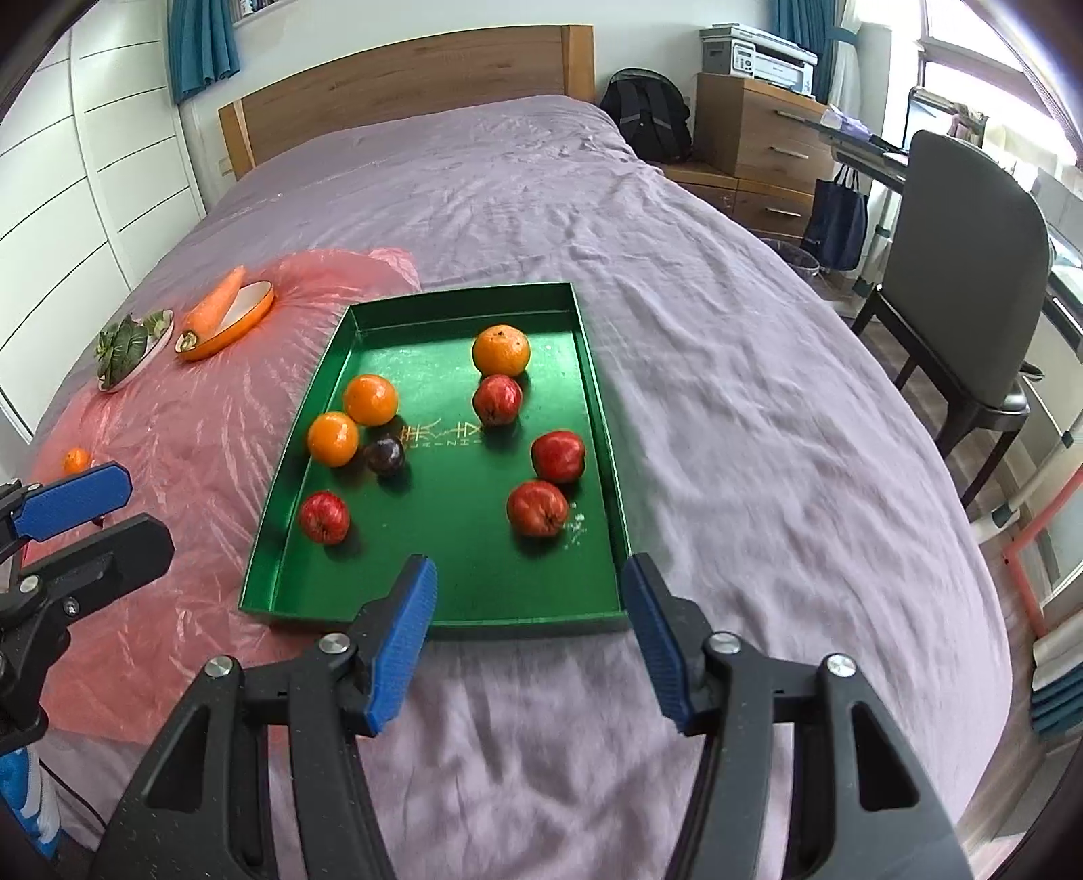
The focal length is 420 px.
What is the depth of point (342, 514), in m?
0.23
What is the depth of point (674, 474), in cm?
25.2
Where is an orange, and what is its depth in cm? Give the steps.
Pixel: (501, 349)
Endpoints: (472, 349), (530, 351)
Span in the image = √((530 - 472)² + (351 - 349)²) = 58 px
Real span ≈ 4.4 cm
Distance from the camera = focal length · real span / span in the image = 420 · 4.4 / 58 = 31.9 cm
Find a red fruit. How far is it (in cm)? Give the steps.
Pixel: (535, 506)
Endpoints: (506, 508), (568, 508)
Span in the image = 568 - 506 = 62 px
Real span ≈ 3.4 cm
Distance from the camera = focal length · real span / span in the image = 420 · 3.4 / 62 = 23.0 cm
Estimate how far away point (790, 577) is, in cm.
19.8
